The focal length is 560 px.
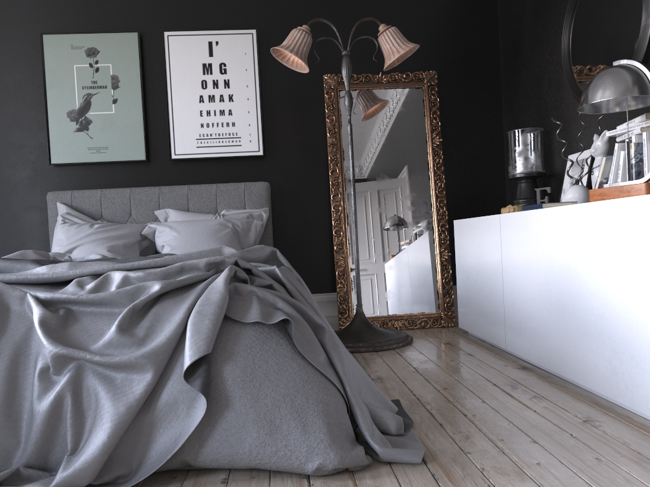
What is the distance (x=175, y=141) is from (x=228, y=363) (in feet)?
10.4

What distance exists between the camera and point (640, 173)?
2.58 m

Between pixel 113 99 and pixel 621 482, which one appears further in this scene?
pixel 113 99

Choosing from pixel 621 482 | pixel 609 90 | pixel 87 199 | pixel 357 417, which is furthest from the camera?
pixel 87 199

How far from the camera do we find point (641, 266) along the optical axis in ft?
7.00

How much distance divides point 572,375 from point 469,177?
101 inches

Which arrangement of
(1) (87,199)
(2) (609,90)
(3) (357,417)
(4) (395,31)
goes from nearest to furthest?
(3) (357,417) → (2) (609,90) → (4) (395,31) → (1) (87,199)

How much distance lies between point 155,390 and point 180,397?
0.10m

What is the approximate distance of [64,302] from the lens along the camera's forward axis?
2.10 metres

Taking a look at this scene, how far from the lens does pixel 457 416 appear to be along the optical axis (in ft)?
7.88

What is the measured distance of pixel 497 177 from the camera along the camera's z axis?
4958 mm

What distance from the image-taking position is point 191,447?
6.22 feet

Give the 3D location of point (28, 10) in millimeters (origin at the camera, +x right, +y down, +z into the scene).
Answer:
(-2434, -2005, 4616)

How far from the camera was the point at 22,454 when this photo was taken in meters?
1.88

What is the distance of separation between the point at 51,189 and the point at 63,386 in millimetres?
3247

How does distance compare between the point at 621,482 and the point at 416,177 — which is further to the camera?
the point at 416,177

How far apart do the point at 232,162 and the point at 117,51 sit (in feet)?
4.22

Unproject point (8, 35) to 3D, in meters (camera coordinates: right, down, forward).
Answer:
(-2.59, -1.80, 4.61)

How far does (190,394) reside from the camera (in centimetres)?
191

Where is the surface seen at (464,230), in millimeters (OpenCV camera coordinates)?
(1027, -179, 4148)

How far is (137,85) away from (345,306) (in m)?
2.51

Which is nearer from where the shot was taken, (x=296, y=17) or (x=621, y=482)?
(x=621, y=482)

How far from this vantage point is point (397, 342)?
3.96m
